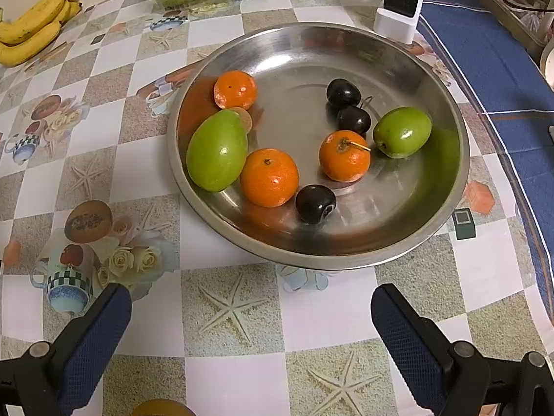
Would the small dark round fruit near (314, 202) overhang the gripper less than the steel bowl near (390, 211) does?
(A) no
(B) yes
=> (B) yes
If a lidar swept both from the same distance, which of the green fruit near (403, 129) or the steel bowl near (390, 211) would it hit with more beams?
(A) the steel bowl
(B) the green fruit
=> (A) the steel bowl
With y measured upward from the image's bottom edge, which of the small dark round fruit near (314, 202) or the dark cherry near (352, 118) comes first when sorting by y descending?
(A) the dark cherry
(B) the small dark round fruit
=> (A) the dark cherry
If the small dark round fruit near (314, 202)'s image x-coordinate (increasing rightward) were mistakenly reported using the green fruit near (403, 129)'s, would the value be too small or too large?
(A) too large
(B) too small
=> (A) too large
